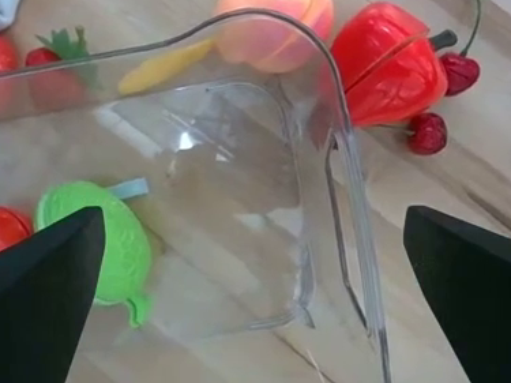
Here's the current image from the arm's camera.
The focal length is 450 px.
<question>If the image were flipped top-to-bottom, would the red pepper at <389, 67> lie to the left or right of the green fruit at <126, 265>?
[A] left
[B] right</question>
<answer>[B]</answer>
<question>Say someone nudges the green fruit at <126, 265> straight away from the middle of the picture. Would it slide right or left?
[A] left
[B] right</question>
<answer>[A]</answer>
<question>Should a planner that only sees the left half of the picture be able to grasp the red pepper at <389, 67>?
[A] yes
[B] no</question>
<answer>[B]</answer>
